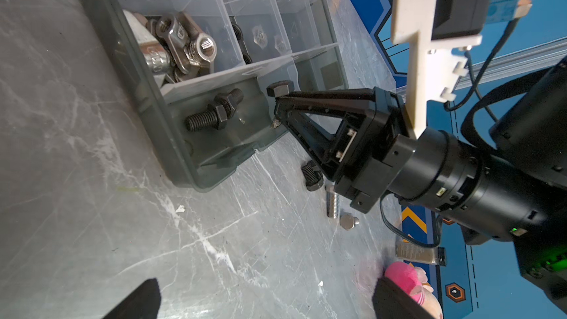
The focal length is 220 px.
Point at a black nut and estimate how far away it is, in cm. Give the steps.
Location: (214, 107)
Edge pixels: (214, 103), (223, 128)
Span in the image = sqrt((223 - 214)^2 + (128 - 103)^2) = 27 px
True span ≈ 2.3 cm
Depth = focal length * true span / span in the image = 220 * 2.3 / 27 = 18.7 cm
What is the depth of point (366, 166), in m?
0.159
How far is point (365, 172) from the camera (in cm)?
16.1
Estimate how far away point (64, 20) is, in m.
0.146
